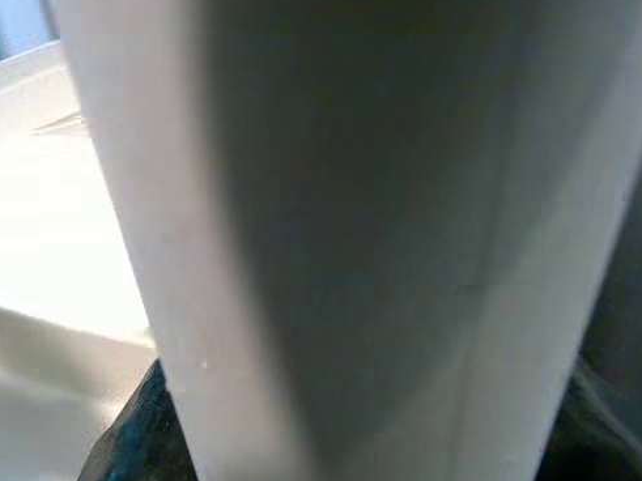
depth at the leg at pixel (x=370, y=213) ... 5.1 cm
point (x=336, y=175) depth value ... 4.9 cm
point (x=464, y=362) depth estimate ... 5.9 cm
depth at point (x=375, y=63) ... 4.5 cm
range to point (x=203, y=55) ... 4.7 cm
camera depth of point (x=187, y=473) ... 6.0 cm
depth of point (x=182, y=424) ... 6.2 cm
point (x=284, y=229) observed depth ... 5.2 cm
